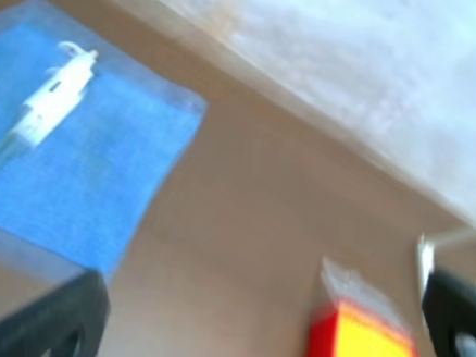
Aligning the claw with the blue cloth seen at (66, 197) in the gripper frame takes 22cm left and 13cm down.
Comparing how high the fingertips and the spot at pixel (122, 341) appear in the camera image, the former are higher.
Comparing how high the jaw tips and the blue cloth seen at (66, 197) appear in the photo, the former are lower.
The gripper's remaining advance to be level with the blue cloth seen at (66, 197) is 23cm.
